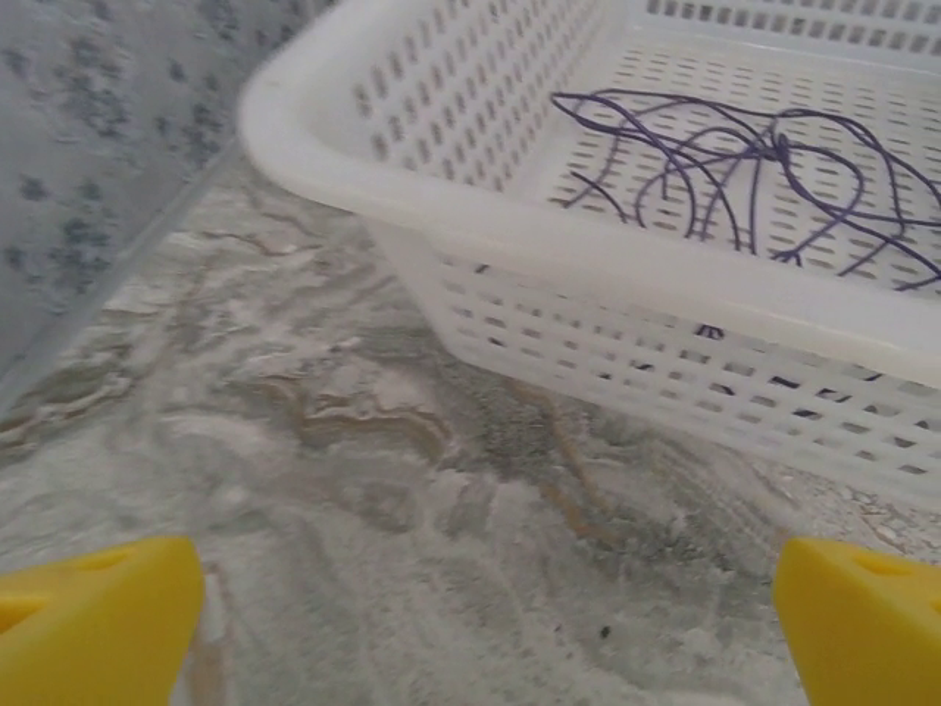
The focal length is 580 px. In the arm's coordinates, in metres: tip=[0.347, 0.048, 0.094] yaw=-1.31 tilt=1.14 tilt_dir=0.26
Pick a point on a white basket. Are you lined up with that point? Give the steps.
White basket: at (403, 113)
Where the gripper would land, going straight down: (487, 671)
Gap right in the picture ~ -0.025 m
Gap up in the picture ~ 0.133 m
Picture right, in the arm's axes = (cos(yaw), sin(yaw)) = (cos(-1.31), sin(-1.31)) = (0.258, -0.966)
Picture up, in the arm's axes = (-sin(yaw), cos(yaw)) = (0.966, 0.258)
Move = gap right * picture right + gap up * picture up = -0.025 * (0.258, -0.966) + 0.133 * (0.966, 0.258) = (0.122, 0.058) m
New position = tip + move = (0.347, 0.048) + (0.122, 0.058) = (0.469, 0.106) m
Distance to move = sqrt(0.122**2 + 0.058**2) = 0.135 m
Lined up (within 0.02 m)? 0.135 >= 0.02, so no
